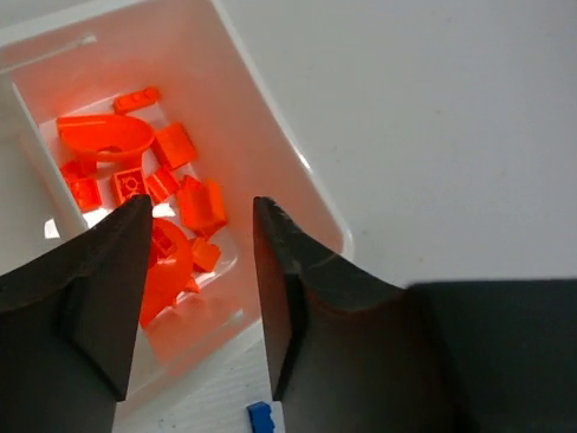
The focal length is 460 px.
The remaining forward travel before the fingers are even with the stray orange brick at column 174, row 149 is 0.082 m.
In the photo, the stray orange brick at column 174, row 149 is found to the left of the gripper.
